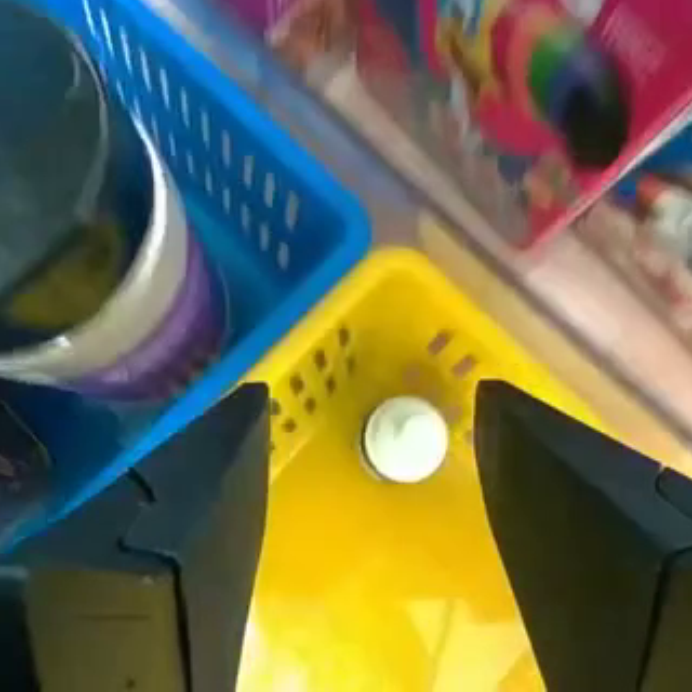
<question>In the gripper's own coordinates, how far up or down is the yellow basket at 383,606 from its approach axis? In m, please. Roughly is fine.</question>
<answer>down: 0.08</answer>
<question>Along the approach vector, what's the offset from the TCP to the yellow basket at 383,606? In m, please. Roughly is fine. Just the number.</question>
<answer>0.04</answer>
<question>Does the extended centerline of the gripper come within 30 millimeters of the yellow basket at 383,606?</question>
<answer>no</answer>
